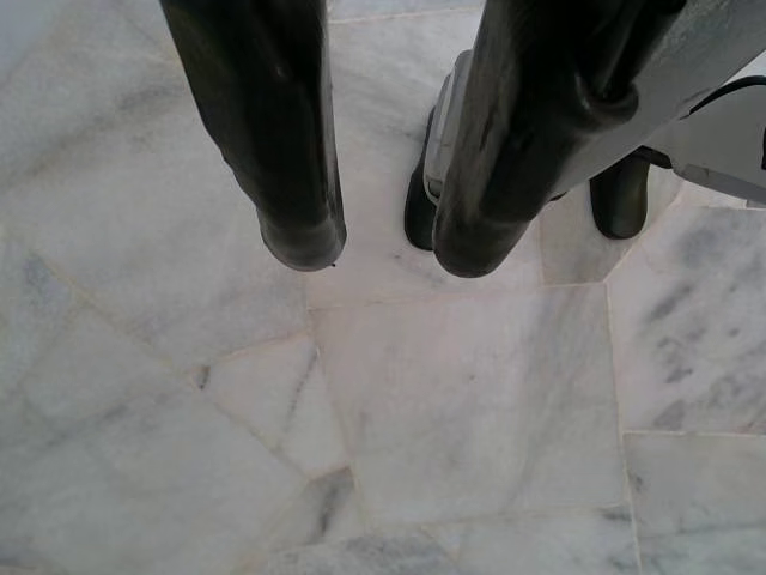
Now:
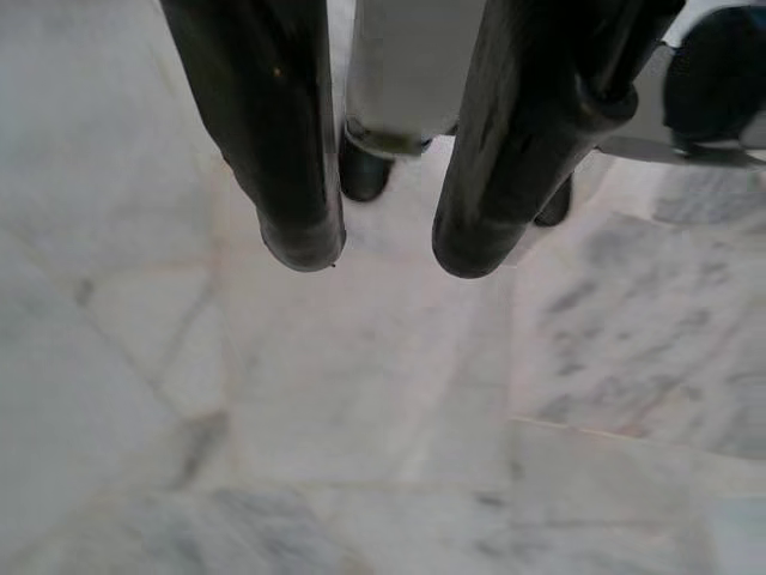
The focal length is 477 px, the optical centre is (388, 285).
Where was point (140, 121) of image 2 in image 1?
[225, 213]
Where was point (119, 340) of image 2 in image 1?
[240, 416]
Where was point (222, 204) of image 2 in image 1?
[310, 275]
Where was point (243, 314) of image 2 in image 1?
[347, 374]
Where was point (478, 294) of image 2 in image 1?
[570, 316]
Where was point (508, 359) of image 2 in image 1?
[612, 376]
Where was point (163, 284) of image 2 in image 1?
[270, 359]
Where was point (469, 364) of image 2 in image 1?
[573, 387]
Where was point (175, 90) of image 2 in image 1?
hidden
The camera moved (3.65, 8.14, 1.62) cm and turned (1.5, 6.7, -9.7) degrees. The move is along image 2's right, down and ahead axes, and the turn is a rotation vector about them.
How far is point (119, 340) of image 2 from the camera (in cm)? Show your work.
Match in image 1: (240, 416)
Lens distortion: small
With the camera's turn undone = (240, 416) rotated by (-1.5, -6.7, 9.7) degrees = (153, 403)
Parallax in y = 403 − 340 = 63 px
Pixels from centre = 403 − 285 = 118 px
Depth = (focal length × move down − pixels from centre × move ahead) ÷ parallax = (477 × 8.14 − 118 × 1.62) ÷ 63 = (3882.78 − 191.16) ÷ 63 = 3691.62 ÷ 63 = 58.6 cm
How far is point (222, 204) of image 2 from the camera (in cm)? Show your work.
Match in image 1: (310, 275)
Lens distortion: small
With the camera's turn undone = (310, 275) rotated by (-1.5, -6.7, 9.7) degrees = (254, 269)
Parallax in y = 269 − 204 = 65 px
Pixels from centre = 269 − 285 = -16 px
Depth = (focal length × move down − pixels from centre × move ahead) ÷ parallax = (477 × 8.14 − (-16) × 1.62) ÷ 65 = (3882.78 − (-25.92)) ÷ 65 = 3908.7 ÷ 65 = 60.1 cm
